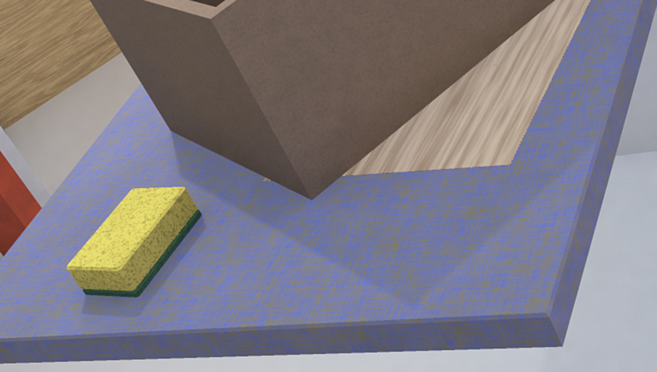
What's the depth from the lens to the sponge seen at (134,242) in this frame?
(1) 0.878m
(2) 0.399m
(1) 0.878m
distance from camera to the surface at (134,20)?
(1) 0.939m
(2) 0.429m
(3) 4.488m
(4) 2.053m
(1) 0.939m
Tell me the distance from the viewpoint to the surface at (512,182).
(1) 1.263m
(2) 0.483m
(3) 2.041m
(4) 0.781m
(4) 0.781m
